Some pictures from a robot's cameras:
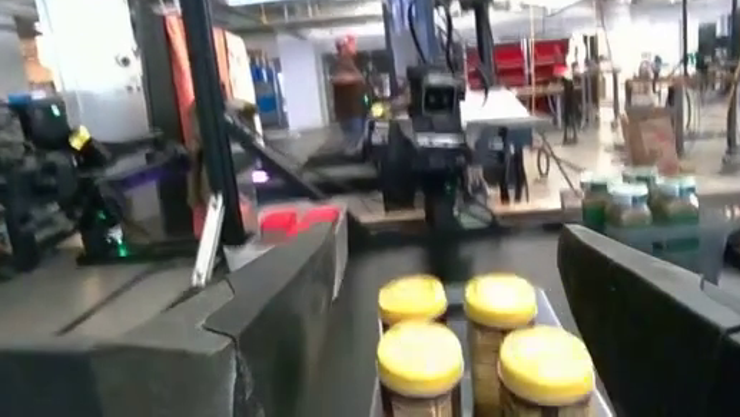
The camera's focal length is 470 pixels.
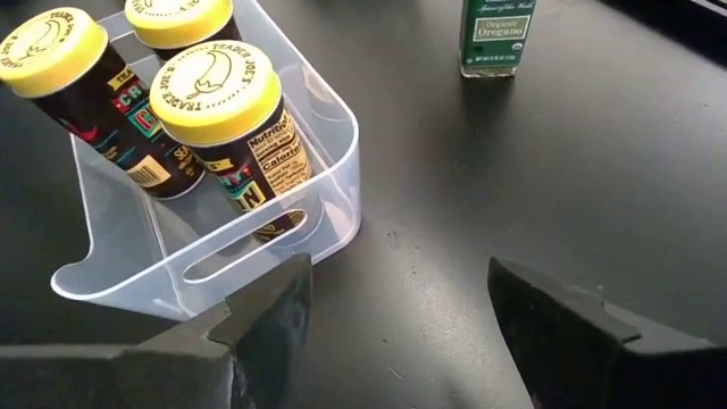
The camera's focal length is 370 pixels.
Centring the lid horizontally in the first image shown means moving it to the left.
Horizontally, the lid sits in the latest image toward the left.
